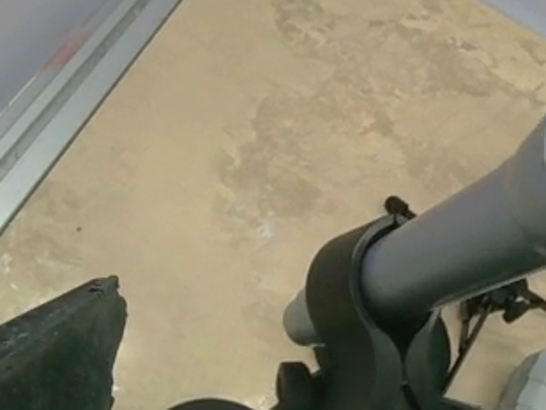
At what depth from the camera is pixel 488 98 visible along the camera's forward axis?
2.561 feet

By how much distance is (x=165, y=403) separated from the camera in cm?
49.6

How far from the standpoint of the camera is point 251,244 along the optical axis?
1.907ft

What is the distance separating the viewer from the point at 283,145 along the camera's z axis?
2.116ft

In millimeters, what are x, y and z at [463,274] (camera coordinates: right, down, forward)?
(63, 23, 246)

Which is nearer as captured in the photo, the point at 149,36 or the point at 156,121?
the point at 156,121

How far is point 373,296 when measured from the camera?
0.28 meters

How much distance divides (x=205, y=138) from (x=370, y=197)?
0.15m

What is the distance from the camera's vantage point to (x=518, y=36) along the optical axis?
2.840 feet

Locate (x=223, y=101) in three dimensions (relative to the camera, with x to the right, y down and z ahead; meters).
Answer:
(-0.039, -0.087, 0.649)

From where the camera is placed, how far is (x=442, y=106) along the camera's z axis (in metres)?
0.74

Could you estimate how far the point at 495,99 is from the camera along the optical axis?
2.562ft

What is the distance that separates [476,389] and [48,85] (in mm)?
408

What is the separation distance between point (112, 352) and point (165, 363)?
0.37 m

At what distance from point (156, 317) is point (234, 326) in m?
0.05

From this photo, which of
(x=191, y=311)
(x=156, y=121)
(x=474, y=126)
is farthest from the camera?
(x=474, y=126)

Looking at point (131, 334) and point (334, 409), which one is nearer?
point (334, 409)

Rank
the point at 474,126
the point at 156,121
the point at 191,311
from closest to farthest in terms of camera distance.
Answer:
the point at 191,311 < the point at 156,121 < the point at 474,126

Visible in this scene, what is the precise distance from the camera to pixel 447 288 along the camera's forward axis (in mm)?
256

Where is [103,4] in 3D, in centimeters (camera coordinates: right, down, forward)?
(-14.7, -17.8, 69.7)

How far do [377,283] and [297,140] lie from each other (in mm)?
383

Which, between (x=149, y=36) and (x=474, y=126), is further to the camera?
(x=474, y=126)

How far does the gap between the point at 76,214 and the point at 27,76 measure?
14.3cm
